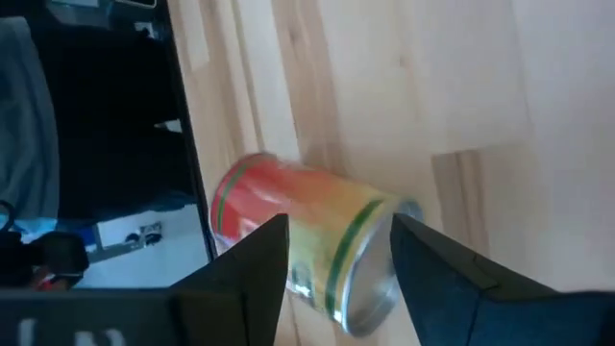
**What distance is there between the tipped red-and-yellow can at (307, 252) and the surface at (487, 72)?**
about 11.1 cm

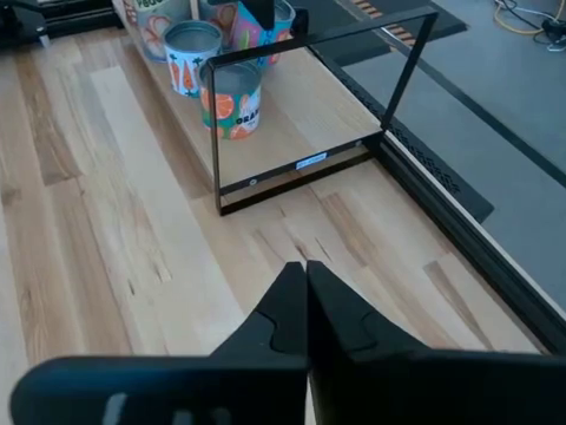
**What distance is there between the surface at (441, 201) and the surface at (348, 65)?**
about 177.8 cm

